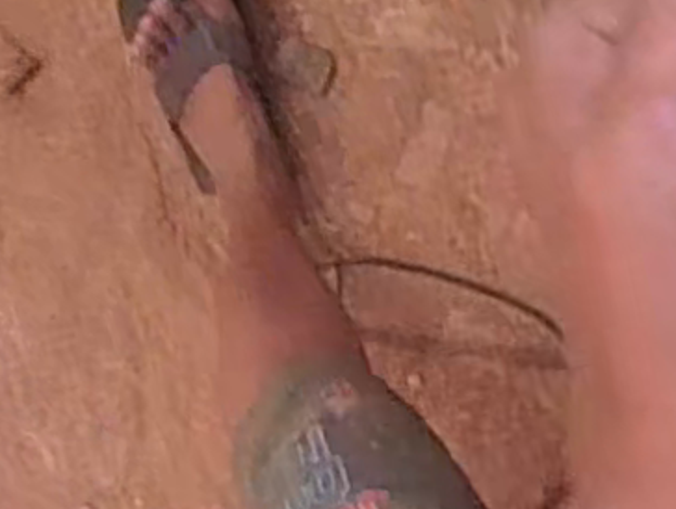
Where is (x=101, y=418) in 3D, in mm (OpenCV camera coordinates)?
(-224, 155, 1197)

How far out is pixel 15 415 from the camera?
1217 millimetres

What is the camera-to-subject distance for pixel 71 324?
1.186m

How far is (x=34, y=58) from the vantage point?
1160 millimetres

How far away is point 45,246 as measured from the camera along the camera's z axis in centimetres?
116.4

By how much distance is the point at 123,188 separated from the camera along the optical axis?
1174 millimetres

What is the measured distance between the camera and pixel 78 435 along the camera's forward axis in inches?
47.43

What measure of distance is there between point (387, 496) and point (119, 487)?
64.3cm

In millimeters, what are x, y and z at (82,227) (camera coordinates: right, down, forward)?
(-234, -25, 1157)

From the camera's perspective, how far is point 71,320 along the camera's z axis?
3.892 ft

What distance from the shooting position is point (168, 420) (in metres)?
1.207

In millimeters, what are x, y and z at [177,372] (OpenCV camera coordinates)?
(-153, 112, 1209)

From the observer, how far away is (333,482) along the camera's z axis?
626 mm
